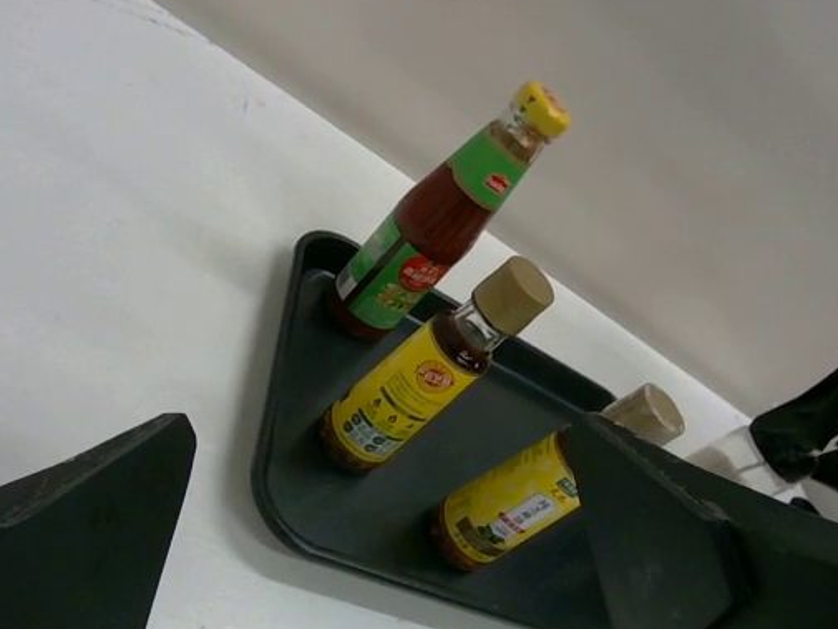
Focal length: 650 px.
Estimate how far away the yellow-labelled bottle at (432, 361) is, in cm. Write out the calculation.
Real span ≈ 3.6 cm
Endpoints: (411, 337), (460, 393)
Span in the image = √((460 − 411)² + (393 − 337)²) = 74 px
Depth = focal length × real span ÷ span in the image = 650 × 3.6 ÷ 74 = 31.6 cm
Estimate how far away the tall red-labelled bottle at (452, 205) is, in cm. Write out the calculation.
Real span ≈ 18.7 cm
Endpoints: (340, 321), (556, 99)
Span in the image = √((556 − 340)² + (321 − 99)²) = 310 px
Depth = focal length × real span ÷ span in the image = 650 × 18.7 ÷ 310 = 39.2 cm
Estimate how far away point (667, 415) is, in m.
0.29
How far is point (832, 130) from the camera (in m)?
0.60
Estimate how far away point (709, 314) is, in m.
0.76
